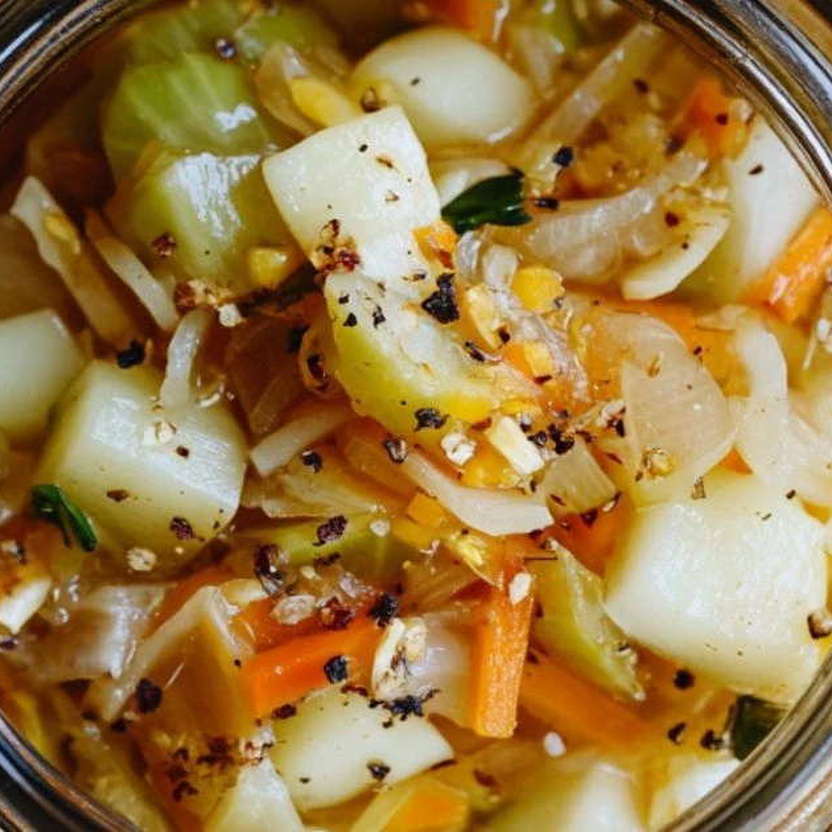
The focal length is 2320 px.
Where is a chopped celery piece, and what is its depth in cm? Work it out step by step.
Pixel: (184, 111)
Endpoints: (102, 118), (279, 124)
Size in pixels = √((279 − 102)² + (124 − 118)²) = 177 px
Physical size ≈ 1.4 cm
Distance from the camera = focal length × physical size ÷ size in pixels = 2320 × 1.4 ÷ 177 = 18.4 cm
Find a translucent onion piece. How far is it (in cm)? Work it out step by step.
Pixel: (602, 223)
Endpoints: (540, 260), (704, 161)
Size in pixels = √((704 − 540)² + (260 − 161)²) = 192 px
Physical size ≈ 1.5 cm
Distance from the camera = focal length × physical size ÷ size in pixels = 2320 × 1.5 ÷ 192 = 18.1 cm
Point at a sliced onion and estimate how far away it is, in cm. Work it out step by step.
Pixel: (664, 407)
Endpoints: (638, 316), (688, 494)
Size in pixels = √((688 − 638)² + (494 − 316)²) = 185 px
Physical size ≈ 1.5 cm
Distance from the camera = focal length × physical size ÷ size in pixels = 2320 × 1.5 ÷ 185 = 18.8 cm
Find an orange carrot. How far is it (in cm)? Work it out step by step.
Pixel: (498, 659)
Endpoints: (490, 736), (507, 572)
Size in pixels = √((507 − 490)² + (736 − 572)²) = 165 px
Physical size ≈ 1.3 cm
Distance from the camera = focal length × physical size ÷ size in pixels = 2320 × 1.3 ÷ 165 = 18.3 cm
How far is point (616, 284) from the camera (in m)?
0.187
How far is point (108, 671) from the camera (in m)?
0.185
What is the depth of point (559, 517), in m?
0.184
